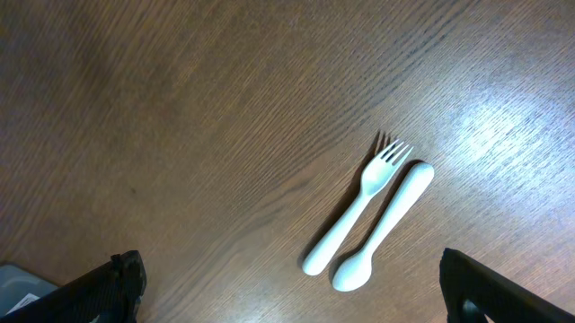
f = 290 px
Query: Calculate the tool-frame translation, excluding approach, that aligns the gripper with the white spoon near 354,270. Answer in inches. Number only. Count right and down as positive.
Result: (2.7, 5.9)
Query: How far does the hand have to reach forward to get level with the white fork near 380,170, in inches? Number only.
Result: 6.2
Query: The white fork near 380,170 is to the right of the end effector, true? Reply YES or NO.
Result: YES
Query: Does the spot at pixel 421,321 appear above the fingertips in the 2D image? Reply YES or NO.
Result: NO
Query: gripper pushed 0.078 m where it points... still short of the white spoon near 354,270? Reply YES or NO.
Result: YES
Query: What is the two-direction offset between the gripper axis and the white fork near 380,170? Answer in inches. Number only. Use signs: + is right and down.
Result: (3.2, 1.7)
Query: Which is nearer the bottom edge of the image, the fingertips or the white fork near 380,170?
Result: the fingertips
